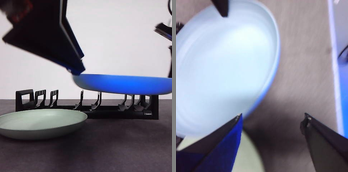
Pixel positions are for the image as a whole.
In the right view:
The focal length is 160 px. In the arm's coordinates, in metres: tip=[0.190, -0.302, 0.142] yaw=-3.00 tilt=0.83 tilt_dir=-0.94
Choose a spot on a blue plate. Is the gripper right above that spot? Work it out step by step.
Blue plate: at (216, 64)
Going straight down, the gripper lands at: (314, 131)
Offset right in the picture ~ -0.129 m
Offset up in the picture ~ 0.106 m
Picture right, in the arm's axes = (cos(yaw), sin(yaw)) = (cos(-3.00), sin(-3.00)) = (-0.990, -0.141)
Picture up, in the arm's axes = (-sin(yaw), cos(yaw)) = (0.141, -0.990)
Move = offset right * picture right + offset up * picture up = -0.129 * (-0.990, -0.141) + 0.106 * (0.141, -0.990) = (0.143, -0.087) m
Target = tip + move = (0.190, -0.302) + (0.143, -0.087) = (0.333, -0.389) m
Distance to move = sqrt(0.143**2 + (-0.087)**2) = 0.167 m
Lined up (within 0.02 m)? 0.167 >= 0.02, so no
